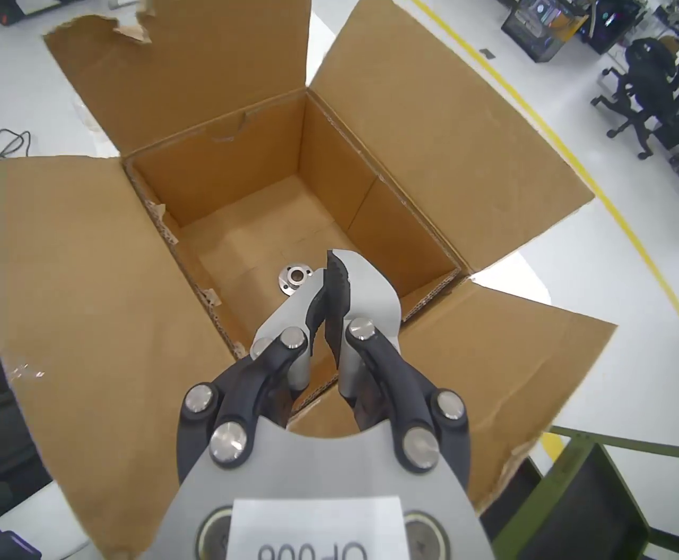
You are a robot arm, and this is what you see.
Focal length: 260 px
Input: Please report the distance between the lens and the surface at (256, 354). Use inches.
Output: 3.2 inches
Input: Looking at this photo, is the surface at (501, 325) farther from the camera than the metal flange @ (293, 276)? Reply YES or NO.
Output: NO
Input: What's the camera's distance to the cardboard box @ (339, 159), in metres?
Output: 0.335 metres
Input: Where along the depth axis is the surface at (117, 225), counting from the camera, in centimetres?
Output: 20.4 centimetres
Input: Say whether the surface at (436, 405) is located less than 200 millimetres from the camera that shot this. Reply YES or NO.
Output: YES
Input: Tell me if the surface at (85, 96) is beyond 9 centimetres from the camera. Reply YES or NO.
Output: YES
